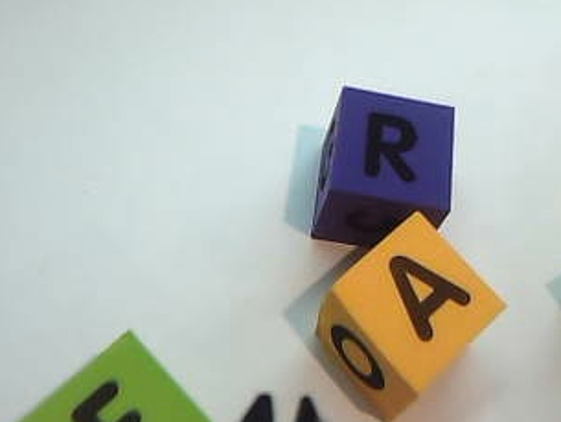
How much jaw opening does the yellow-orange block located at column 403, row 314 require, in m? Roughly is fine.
I'd say 0.06 m.
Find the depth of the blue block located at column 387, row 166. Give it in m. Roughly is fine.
Somewhere near 0.34 m.
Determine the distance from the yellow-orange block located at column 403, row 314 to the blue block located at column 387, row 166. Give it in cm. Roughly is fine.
They're about 6 cm apart.
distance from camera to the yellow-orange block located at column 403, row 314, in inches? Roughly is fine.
Roughly 12 in.
